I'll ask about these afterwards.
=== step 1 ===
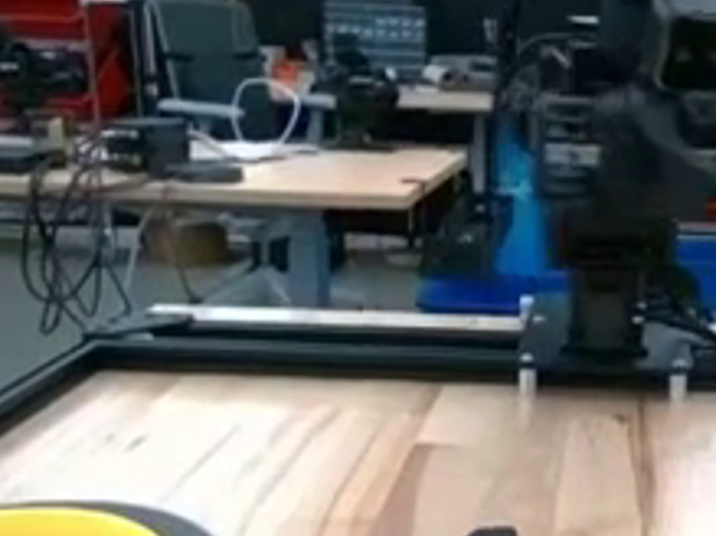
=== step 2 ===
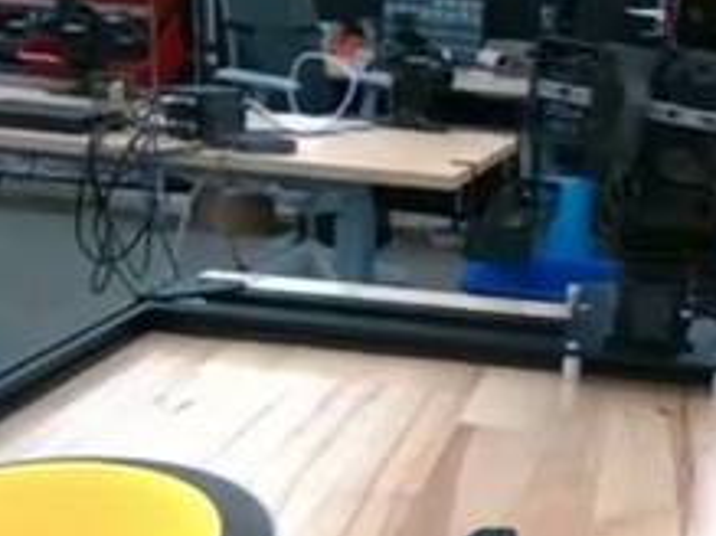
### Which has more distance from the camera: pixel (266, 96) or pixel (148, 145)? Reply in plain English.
Pixel (266, 96) is more distant.

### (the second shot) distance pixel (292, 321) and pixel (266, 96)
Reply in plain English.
Roughly 2.2m in a straight line.

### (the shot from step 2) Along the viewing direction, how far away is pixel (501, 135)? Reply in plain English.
It's roughly 2.7m from the lens.

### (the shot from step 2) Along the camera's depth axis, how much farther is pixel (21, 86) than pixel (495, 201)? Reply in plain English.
About 0.5m.

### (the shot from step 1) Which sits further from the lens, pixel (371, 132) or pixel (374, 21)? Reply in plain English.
Pixel (374, 21) lies farther out.

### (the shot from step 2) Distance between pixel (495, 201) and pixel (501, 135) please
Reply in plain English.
~0.4m

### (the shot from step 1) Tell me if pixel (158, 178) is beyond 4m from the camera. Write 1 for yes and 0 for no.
0

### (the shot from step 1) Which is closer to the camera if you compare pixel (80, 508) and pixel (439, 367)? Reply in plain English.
Pixel (80, 508) sits closer.

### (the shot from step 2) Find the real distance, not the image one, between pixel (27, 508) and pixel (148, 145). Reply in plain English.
I'd say 1.9m.

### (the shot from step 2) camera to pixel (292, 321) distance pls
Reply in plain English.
Depth: 0.8m.

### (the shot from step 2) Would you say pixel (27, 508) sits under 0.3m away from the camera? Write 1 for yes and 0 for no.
0

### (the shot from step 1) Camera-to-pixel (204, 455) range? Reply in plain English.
Close to 0.6m.

